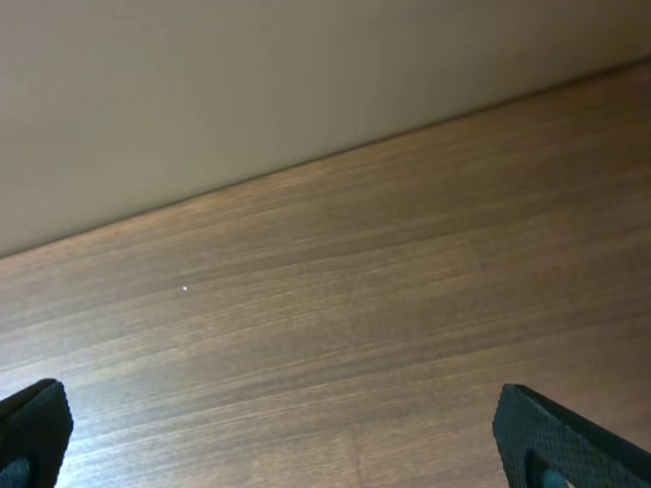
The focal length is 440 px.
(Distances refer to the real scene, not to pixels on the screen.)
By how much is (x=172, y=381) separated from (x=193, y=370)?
0.02m

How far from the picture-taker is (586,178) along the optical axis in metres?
0.49

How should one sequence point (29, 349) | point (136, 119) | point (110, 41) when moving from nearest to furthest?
1. point (110, 41)
2. point (136, 119)
3. point (29, 349)

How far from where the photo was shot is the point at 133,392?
0.43 metres

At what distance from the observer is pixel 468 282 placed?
45.0cm

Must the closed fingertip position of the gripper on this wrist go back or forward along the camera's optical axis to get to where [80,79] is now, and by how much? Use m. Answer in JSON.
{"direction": "forward", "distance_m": 0.232}

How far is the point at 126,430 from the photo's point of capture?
412 millimetres

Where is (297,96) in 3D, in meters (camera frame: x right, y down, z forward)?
(-0.028, -0.141, 0.421)

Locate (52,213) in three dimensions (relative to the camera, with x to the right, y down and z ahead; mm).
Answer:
(-305, -34, 462)

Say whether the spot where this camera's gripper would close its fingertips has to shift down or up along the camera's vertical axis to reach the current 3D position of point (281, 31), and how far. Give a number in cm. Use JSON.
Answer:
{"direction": "up", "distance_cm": 20.4}

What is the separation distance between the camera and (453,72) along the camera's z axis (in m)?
0.46

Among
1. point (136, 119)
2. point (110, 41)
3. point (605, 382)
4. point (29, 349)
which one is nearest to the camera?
point (110, 41)

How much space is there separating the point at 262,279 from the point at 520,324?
0.26 metres

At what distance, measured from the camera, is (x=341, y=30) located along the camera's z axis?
36.6 centimetres

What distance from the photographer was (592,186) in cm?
48.4

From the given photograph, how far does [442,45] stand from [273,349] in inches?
13.04

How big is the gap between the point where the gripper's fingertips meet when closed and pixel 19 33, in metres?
0.33

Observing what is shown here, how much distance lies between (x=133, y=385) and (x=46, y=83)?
291 mm

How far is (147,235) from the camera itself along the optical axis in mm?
494

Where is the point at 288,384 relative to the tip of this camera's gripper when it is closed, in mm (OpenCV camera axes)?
(-27, 100, 327)

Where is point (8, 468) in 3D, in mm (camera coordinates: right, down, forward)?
(-55, 39, 71)

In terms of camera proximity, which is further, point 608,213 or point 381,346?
point 608,213

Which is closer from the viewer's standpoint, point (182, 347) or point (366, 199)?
point (182, 347)

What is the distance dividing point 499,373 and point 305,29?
1.131 ft

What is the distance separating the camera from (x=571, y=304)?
0.44 m

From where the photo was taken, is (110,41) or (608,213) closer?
(110,41)

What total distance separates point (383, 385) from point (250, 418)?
0.13 m
